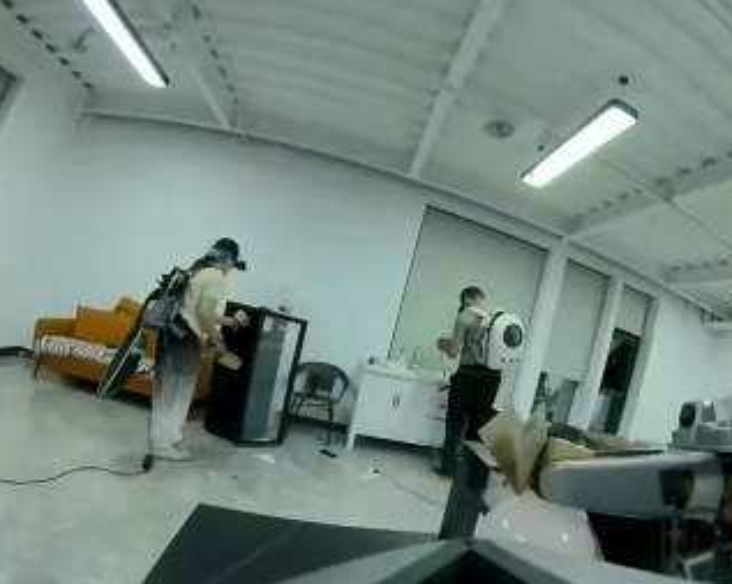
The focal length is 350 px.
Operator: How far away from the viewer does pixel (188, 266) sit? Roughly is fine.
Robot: 3.5m
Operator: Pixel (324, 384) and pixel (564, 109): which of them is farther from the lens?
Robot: Pixel (324, 384)
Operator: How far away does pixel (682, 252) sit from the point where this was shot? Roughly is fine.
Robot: 2.9m
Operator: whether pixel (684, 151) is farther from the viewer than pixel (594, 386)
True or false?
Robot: False
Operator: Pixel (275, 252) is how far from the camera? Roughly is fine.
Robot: 3.6m
